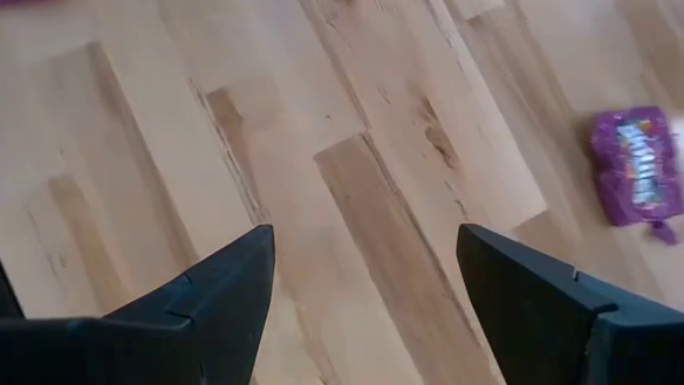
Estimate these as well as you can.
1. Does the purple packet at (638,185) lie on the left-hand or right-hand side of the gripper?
Right.
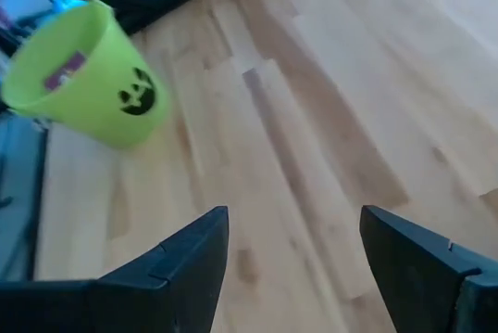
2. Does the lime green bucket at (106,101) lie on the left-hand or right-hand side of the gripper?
Left.
